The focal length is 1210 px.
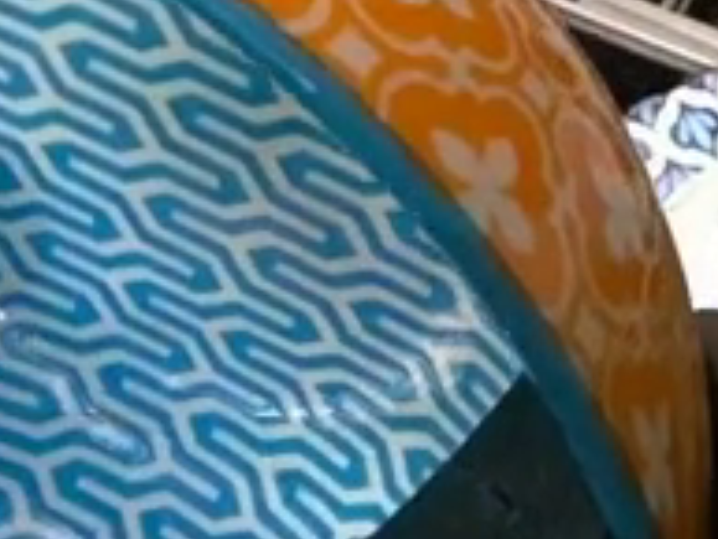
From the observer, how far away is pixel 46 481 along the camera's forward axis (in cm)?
15.0

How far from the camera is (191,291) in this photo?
139 millimetres

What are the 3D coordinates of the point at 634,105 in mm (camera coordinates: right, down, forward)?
(144, -85, 613)

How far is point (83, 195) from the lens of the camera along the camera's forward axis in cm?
13.7

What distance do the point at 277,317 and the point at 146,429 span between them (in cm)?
2.3

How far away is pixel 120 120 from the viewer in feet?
0.428

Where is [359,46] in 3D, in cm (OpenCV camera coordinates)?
(0.0, -1.3, 6.9)

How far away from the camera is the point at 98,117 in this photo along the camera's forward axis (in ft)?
0.429

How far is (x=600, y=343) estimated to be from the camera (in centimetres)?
7.2

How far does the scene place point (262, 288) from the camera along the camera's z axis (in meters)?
0.135

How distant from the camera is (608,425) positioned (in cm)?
7.0

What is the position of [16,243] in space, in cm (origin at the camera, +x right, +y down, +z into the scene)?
(-3.7, -0.3, 14.2)

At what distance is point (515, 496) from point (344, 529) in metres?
0.071

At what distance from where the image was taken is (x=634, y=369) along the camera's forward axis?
0.245 ft
